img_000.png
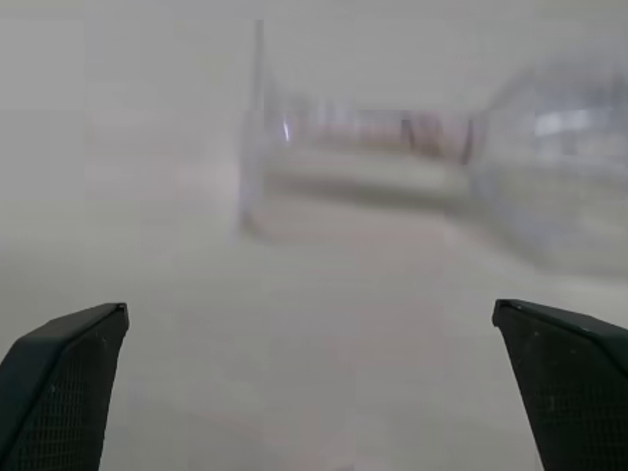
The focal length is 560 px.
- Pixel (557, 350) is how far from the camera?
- 3.4 inches
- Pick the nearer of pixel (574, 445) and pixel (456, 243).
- pixel (574, 445)
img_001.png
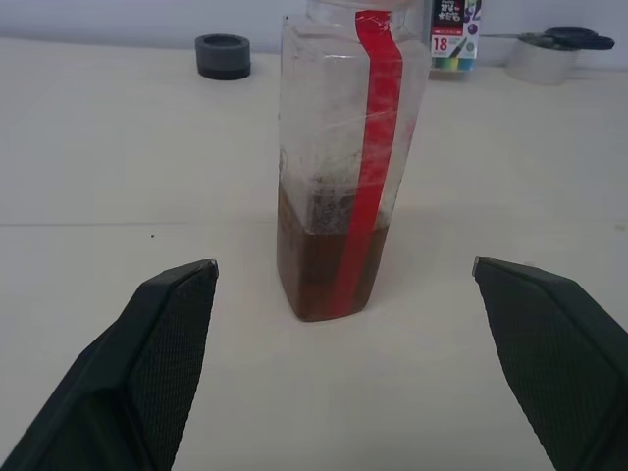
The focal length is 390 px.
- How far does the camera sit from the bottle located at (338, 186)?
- 5.9 inches
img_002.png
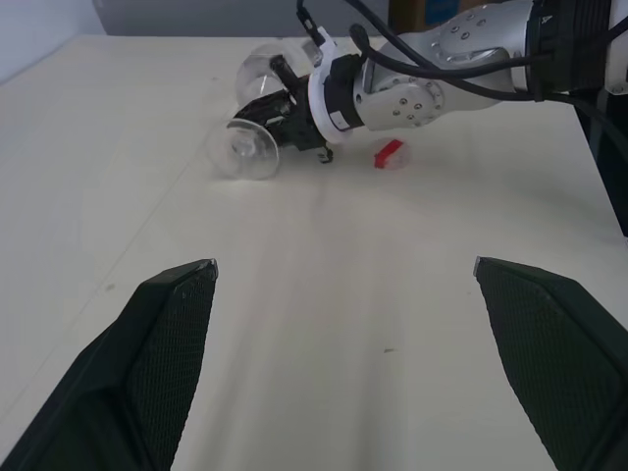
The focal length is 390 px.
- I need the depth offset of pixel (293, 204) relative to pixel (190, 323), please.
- 10.2 inches
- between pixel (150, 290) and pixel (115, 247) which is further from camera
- pixel (115, 247)
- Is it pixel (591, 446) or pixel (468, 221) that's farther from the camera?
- pixel (468, 221)
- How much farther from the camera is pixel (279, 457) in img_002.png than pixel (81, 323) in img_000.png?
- 5.0 inches
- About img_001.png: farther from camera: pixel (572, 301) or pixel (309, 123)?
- pixel (309, 123)
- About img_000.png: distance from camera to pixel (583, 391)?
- 3.1 inches
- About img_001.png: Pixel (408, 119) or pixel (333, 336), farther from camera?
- pixel (333, 336)
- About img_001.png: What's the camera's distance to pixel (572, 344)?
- 2.6 inches
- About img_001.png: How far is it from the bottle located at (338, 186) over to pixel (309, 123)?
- 1.1 inches
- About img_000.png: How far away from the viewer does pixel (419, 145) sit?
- 10.1 inches
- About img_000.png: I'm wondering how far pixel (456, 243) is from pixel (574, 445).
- 6.0 inches
